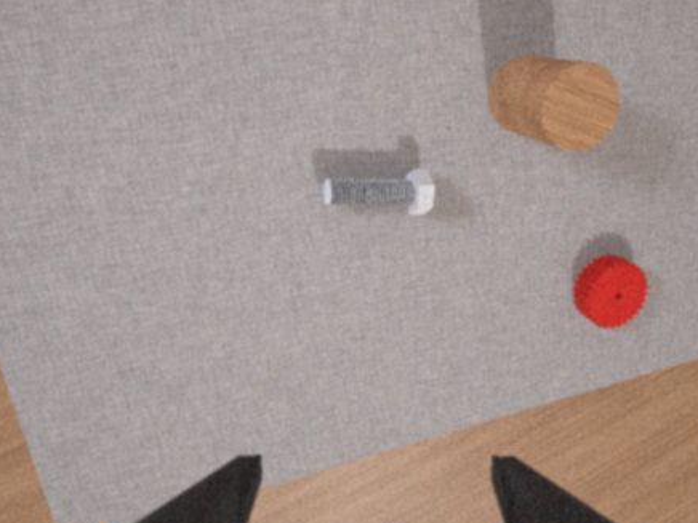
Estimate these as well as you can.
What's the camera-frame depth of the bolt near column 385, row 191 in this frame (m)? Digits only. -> 0.369
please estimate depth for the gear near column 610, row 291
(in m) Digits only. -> 0.441
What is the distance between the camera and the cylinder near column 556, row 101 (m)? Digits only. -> 0.326
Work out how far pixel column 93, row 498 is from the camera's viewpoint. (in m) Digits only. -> 0.417
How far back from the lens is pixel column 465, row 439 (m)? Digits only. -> 0.480
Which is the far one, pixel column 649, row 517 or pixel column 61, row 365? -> pixel column 649, row 517
